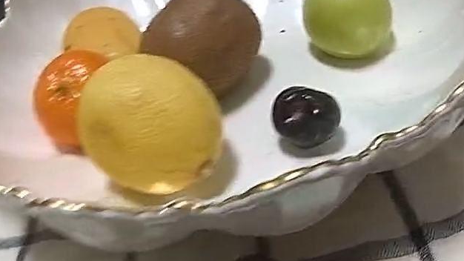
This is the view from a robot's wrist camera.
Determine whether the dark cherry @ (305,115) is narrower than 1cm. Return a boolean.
false
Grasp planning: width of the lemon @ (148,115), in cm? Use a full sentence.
For the lemon @ (148,115), the width is 5.6cm.
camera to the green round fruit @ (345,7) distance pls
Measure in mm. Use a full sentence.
Relative to the camera, the green round fruit @ (345,7) sits at a depth of 216mm.
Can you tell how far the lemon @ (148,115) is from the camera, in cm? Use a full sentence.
The lemon @ (148,115) is at a depth of 16.0cm.
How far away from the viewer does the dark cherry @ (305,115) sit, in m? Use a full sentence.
The range from the camera to the dark cherry @ (305,115) is 0.184m.
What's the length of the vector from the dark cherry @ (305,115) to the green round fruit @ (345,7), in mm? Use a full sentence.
The straight-line distance between the dark cherry @ (305,115) and the green round fruit @ (345,7) is 70mm.
